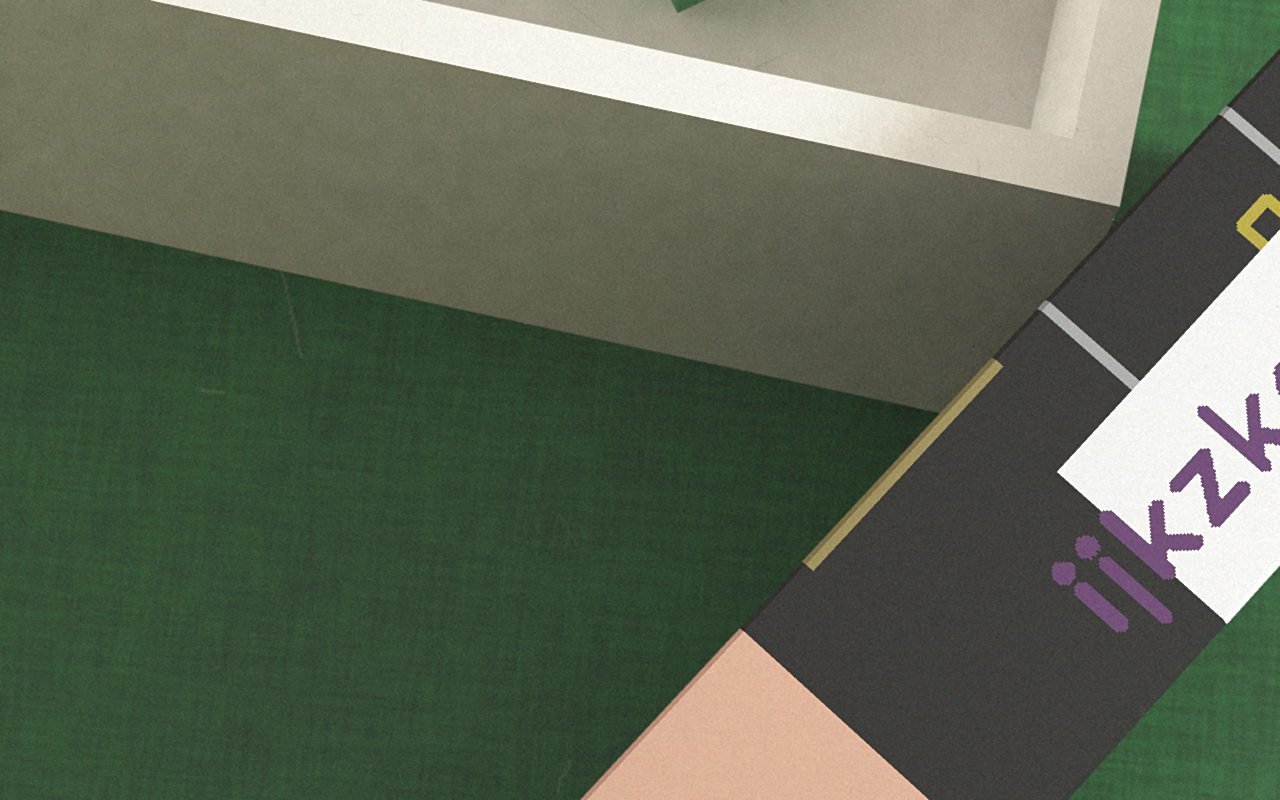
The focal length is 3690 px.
Please tell me the depth of the point at (525, 603) as seen from the camera. -> About 76.4 cm.
From the camera, how far is the point at (1223, 348)? -> About 57.0 cm.
how far away is the point at (619, 60) from the camera in this shot -> About 61.2 cm.
Let me know whether the point at (820, 749) is farther from the camera than 80 cm. -> Nope.
